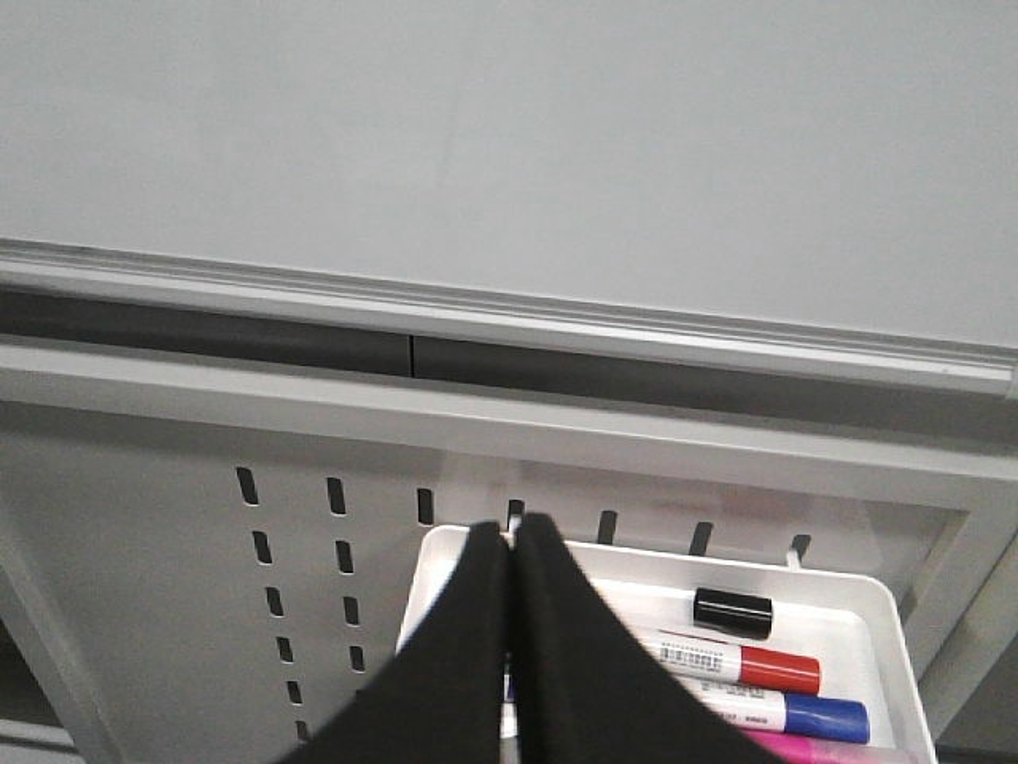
What does the loose black cap measure across?
around 1.7 centimeters
Looking at this picture, how long is the loose black cap?
around 3.4 centimeters
what's the real distance the white tray at (866, 602) to the perforated panel at (191, 540)
around 31.3 centimeters
depth from camera for the perforated panel
around 38.1 centimeters
